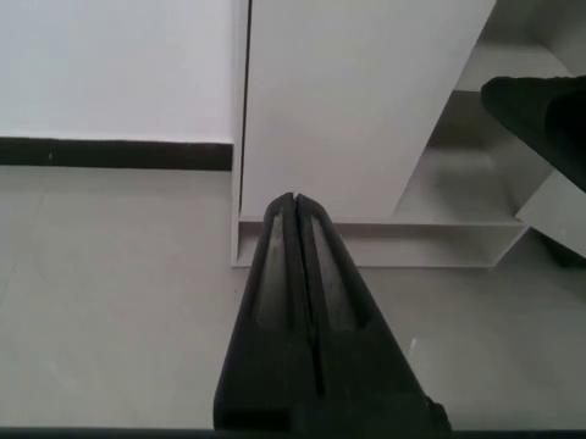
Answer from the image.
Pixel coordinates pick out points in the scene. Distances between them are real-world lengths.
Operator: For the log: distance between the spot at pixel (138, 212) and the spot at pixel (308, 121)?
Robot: Estimated: 466 mm.
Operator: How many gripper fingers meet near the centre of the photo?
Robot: Two gripper fingers meet near the centre.
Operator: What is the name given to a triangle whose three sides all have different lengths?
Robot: A scalene triangle
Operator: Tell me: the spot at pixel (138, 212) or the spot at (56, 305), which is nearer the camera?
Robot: That would be the spot at (56, 305).
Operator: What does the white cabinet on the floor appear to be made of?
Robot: Painted or laminated wood board
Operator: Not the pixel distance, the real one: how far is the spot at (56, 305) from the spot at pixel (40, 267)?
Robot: Approximately 93 mm.
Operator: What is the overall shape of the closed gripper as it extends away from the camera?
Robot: It tapers towards a narrow tip, forming a roughly triangular outline.
